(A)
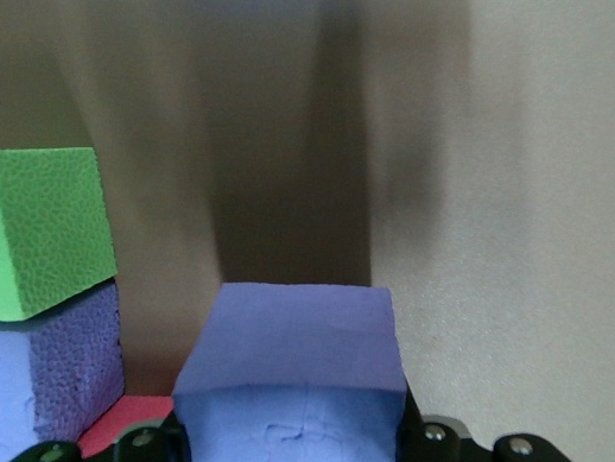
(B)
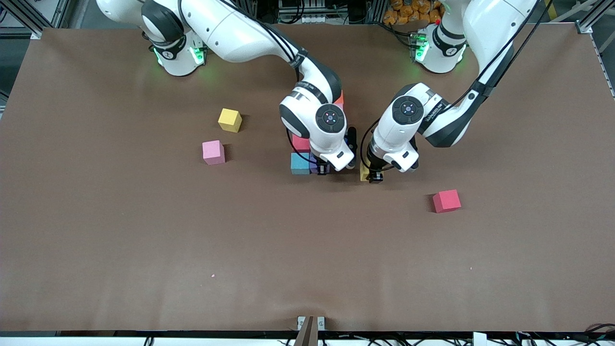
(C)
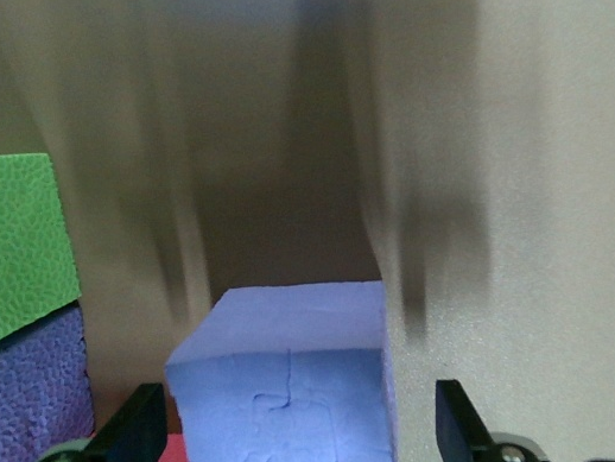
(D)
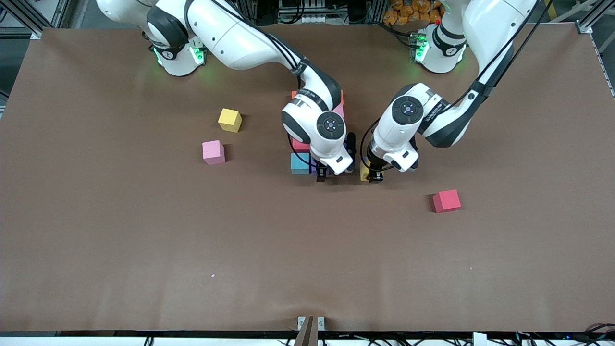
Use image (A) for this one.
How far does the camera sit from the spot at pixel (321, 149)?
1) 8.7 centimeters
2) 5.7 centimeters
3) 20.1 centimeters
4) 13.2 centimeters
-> 3
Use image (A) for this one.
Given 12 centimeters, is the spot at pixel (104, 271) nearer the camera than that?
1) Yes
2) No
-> 2
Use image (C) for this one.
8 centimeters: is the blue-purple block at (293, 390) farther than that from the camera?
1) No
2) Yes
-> 2
